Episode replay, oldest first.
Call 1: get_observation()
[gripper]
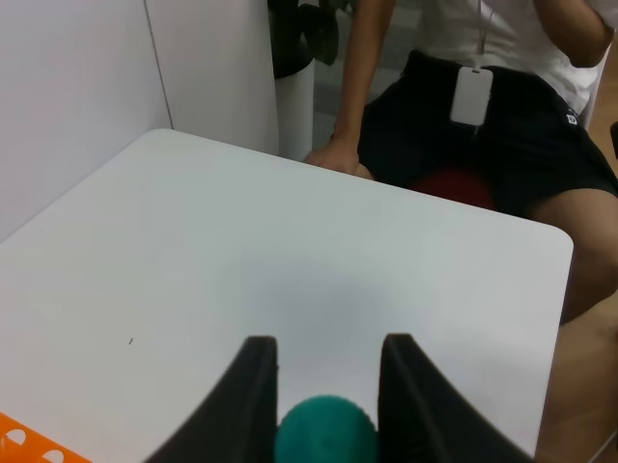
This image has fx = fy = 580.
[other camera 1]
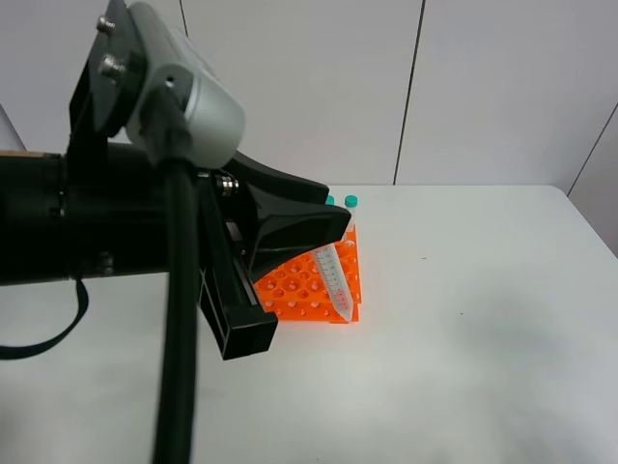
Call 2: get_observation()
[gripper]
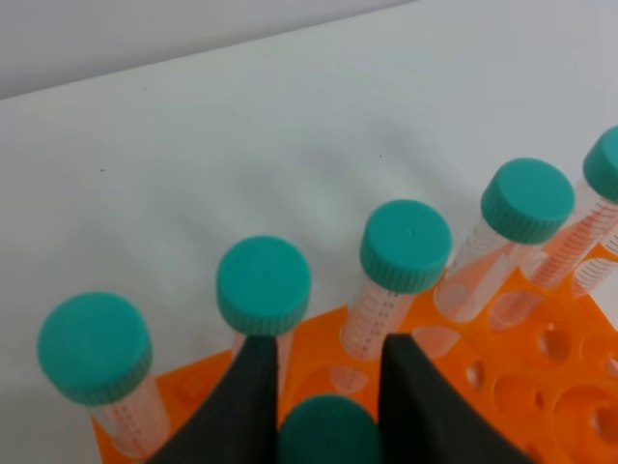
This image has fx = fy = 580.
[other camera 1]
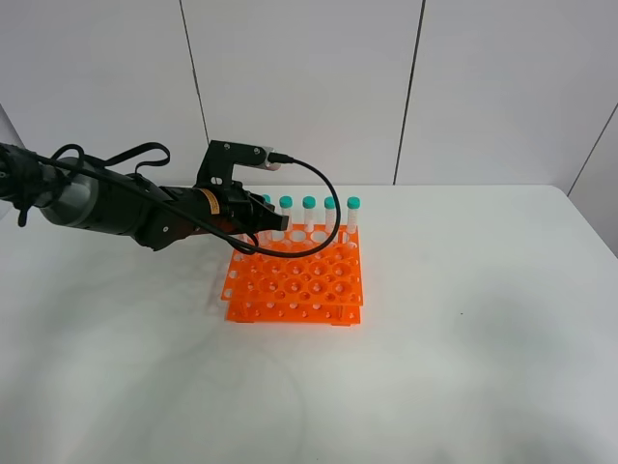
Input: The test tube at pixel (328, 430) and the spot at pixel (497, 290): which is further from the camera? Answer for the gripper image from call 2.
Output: The spot at pixel (497, 290)
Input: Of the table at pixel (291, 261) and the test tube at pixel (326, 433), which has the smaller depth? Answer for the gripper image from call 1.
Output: The test tube
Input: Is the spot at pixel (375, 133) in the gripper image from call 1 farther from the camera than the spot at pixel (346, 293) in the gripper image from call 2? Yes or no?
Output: Yes
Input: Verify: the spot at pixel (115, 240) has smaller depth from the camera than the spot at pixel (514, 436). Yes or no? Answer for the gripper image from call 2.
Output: No
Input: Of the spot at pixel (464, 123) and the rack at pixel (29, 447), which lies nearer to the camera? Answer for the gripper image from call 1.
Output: The rack at pixel (29, 447)
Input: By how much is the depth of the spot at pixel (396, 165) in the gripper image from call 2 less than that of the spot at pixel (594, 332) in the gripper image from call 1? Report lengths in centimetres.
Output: 109.9 cm
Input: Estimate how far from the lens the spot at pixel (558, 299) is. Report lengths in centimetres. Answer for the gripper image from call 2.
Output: 19.5 cm
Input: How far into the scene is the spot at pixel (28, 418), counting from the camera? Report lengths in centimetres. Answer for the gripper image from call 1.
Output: 47.6 cm
